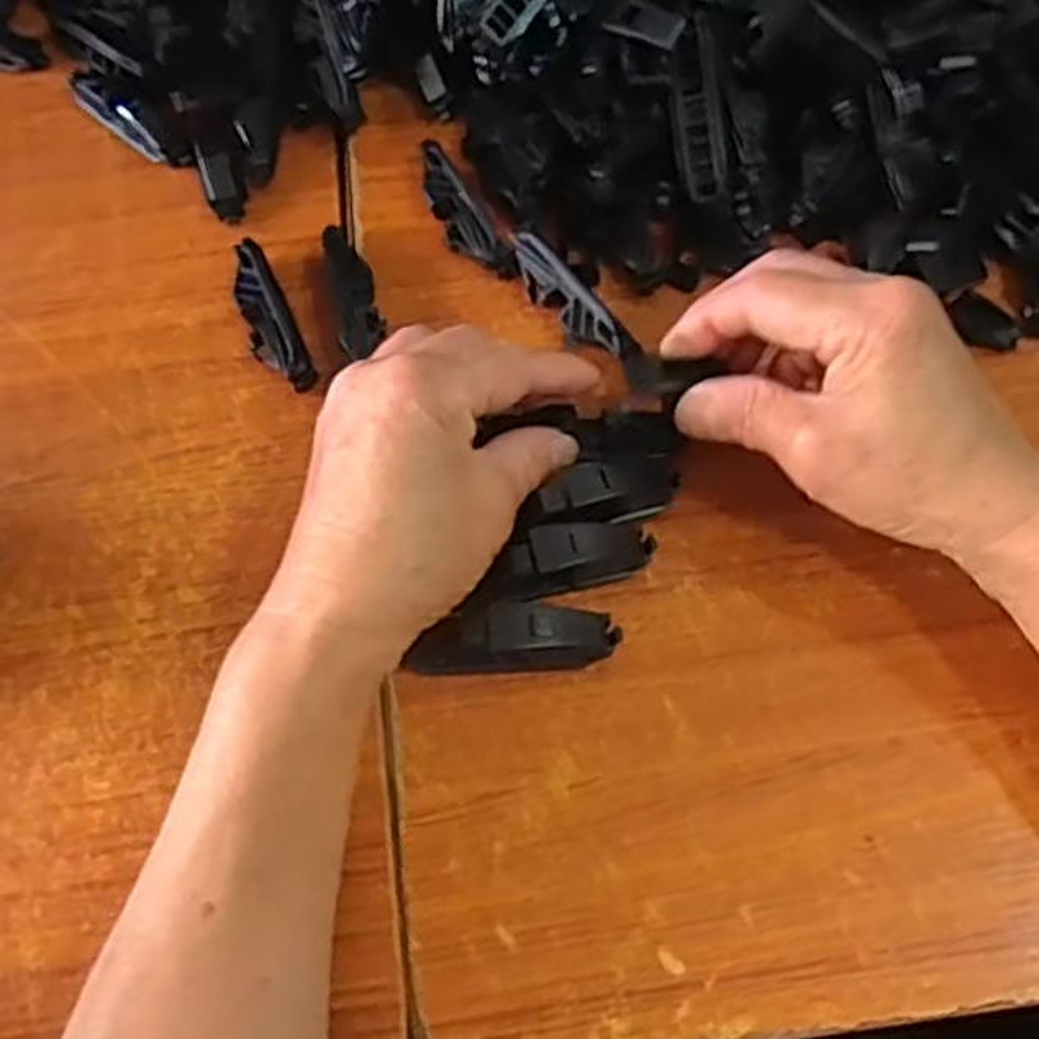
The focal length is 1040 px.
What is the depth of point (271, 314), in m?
0.421
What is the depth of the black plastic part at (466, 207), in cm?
45.1
